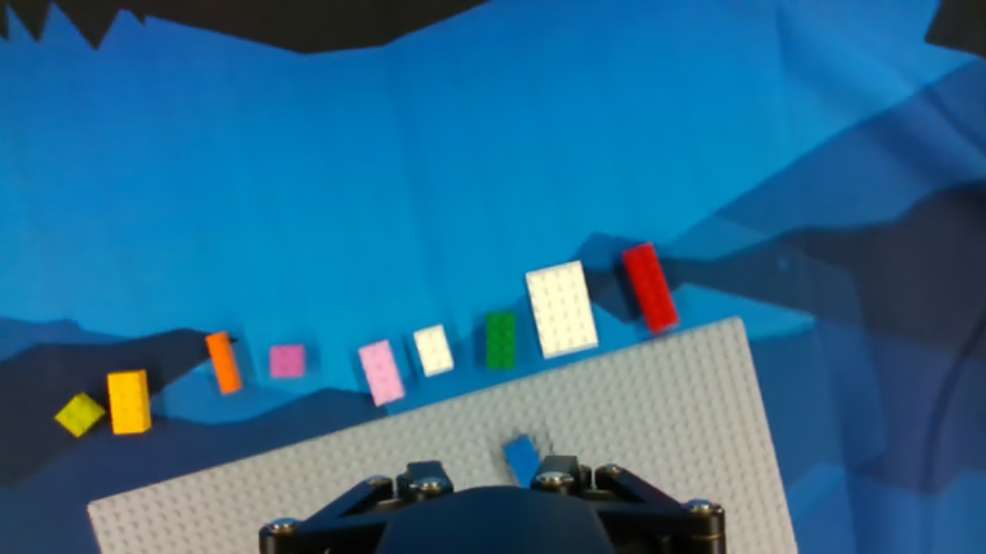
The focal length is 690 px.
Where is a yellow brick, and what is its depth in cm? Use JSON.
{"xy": [125, 382], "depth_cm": 37.8}
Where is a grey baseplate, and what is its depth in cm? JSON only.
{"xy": [652, 408], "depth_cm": 40.8}
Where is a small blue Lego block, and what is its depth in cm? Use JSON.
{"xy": [518, 448], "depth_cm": 39.7}
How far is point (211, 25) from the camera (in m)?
0.379
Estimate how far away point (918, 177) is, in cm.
41.1
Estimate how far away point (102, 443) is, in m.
0.388
